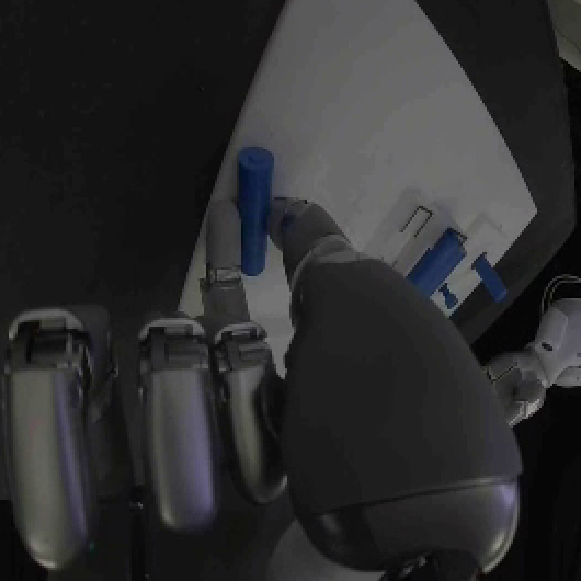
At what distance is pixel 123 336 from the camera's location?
0.164 metres

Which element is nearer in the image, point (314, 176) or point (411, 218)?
point (314, 176)

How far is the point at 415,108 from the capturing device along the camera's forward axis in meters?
0.138

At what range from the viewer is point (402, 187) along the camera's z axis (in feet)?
0.568

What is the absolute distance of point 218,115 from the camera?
0.347ft

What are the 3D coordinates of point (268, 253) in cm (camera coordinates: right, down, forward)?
(-1.2, -1.6, 16.1)

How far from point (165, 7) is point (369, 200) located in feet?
0.435

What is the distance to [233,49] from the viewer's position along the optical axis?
0.303ft

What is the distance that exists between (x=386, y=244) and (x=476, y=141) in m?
0.091

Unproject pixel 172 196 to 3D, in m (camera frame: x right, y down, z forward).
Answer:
(-0.052, -0.033, 0.120)

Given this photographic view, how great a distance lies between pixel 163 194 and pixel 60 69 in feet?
0.193

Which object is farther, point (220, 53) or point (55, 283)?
point (55, 283)

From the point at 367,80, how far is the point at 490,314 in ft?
1.981

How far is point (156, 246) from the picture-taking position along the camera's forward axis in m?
0.133

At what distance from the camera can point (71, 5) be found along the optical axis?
0.060 m

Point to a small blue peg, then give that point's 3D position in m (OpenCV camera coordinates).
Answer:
(255, 207), at (-0.015, -0.029, 0.126)

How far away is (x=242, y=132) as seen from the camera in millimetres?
114

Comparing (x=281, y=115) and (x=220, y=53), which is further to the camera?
(x=281, y=115)
